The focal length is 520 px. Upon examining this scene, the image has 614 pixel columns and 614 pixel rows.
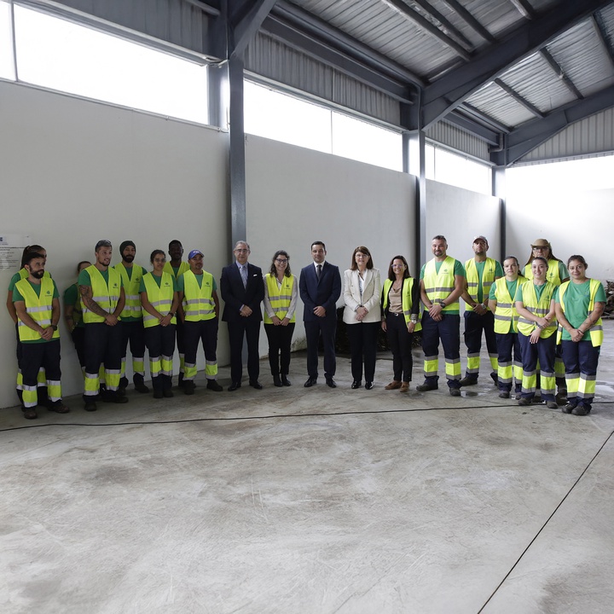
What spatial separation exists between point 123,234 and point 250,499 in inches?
146

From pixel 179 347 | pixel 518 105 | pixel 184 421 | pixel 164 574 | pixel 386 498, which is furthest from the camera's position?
pixel 518 105

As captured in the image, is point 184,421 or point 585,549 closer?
point 585,549

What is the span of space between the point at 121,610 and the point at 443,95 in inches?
396

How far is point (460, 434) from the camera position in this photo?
412cm

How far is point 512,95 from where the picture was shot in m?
11.8

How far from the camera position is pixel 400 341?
5.53 m

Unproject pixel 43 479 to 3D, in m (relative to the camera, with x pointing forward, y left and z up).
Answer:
(3.29, 1.65, -1.08)

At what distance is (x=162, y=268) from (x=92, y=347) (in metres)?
1.03

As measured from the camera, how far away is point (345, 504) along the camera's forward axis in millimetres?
2934

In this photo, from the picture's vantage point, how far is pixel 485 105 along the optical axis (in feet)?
39.6

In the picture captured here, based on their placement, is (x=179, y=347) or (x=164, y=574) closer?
(x=164, y=574)

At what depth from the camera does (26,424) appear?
4426 millimetres

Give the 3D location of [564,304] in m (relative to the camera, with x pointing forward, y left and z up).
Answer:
(4.55, -2.23, 0.02)

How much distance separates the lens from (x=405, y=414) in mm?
4668

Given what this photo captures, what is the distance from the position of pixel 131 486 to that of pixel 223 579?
1187 millimetres

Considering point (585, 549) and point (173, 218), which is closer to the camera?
point (585, 549)

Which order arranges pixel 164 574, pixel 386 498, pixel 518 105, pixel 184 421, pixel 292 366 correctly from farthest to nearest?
pixel 518 105 → pixel 292 366 → pixel 184 421 → pixel 386 498 → pixel 164 574

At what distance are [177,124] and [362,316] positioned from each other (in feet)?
10.6

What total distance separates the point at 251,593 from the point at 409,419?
2.64 meters

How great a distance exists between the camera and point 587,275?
45.4 ft

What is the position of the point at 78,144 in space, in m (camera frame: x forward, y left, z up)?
(5.31, 2.32, 1.65)

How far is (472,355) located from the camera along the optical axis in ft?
19.1
